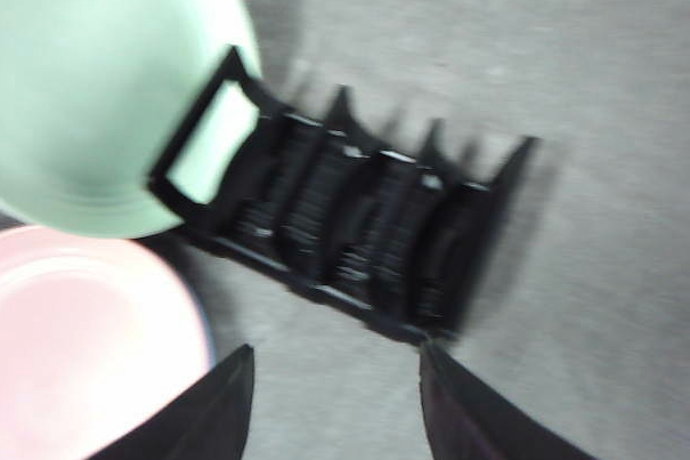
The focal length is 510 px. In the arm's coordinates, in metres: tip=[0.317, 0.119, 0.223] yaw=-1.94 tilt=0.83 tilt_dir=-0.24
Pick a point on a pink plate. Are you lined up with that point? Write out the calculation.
Pink plate: pixel (64, 354)
Spot straight below the gripper: (379, 433)
Error right in the image ≈ -0.197 m
Error up in the image ≈ 0.046 m
Image right, in the arm's axes = (cos(yaw), sin(yaw)) = (cos(-1.94), sin(-1.94)) = (-0.361, -0.933)
Image up, in the arm's axes = (-sin(yaw), cos(yaw)) = (0.933, -0.361)
Move = error right · image right + error up · image up = -0.197 · (-0.361, -0.933) + 0.046 · (0.933, -0.361) = (0.114, 0.167) m
Goal = tip + move = (0.317, 0.119) + (0.114, 0.167) = (0.431, 0.286) m
Length of the move = √(0.114² + 0.167²) = 0.202 m
Lined up (within 0.02 m)? 0.202 ≥ 0.02, so no
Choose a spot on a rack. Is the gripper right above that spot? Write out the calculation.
Rack: pixel (348, 233)
Spot straight below the gripper: (379, 433)
Error right in the image ≈ -0.015 m
Error up in the image ≈ 0.116 m
Image right, in the arm's axes = (cos(yaw), sin(yaw)) = (cos(-1.94), sin(-1.94)) = (-0.361, -0.933)
Image up, in the arm's axes = (-sin(yaw), cos(yaw)) = (0.933, -0.361)
Move = error right · image right + error up · image up = -0.015 · (-0.361, -0.933) + 0.116 · (0.933, -0.361) = (0.114, -0.028) m
Goal = tip + move = (0.317, 0.119) + (0.114, -0.028) = (0.431, 0.091) m
Length of the move = √(0.114² + (-0.028)²) = 0.117 m
Lined up (within 0.02 m)? 0.117 ≥ 0.02, so no
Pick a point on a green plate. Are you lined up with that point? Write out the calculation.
Green plate: pixel (87, 91)
Spot straight below the gripper: (379, 433)
Error right in the image ≈ -0.156 m
Error up in the image ≈ 0.174 m
Image right, in the arm's axes = (cos(yaw), sin(yaw)) = (cos(-1.94), sin(-1.94)) = (-0.361, -0.933)
Image up, in the arm's axes = (-sin(yaw), cos(yaw)) = (0.933, -0.361)
Move = error right · image right + error up · image up = -0.156 · (-0.361, -0.933) + 0.174 · (0.933, -0.361) = (0.219, 0.083) m
Goal = tip + move = (0.317, 0.119) + (0.219, 0.083) = (0.536, 0.202) m
Length of the move = √(0.219² + 0.083²) = 0.234 m
Lined up (within 0.02 m)? 0.234 ≥ 0.02, so no
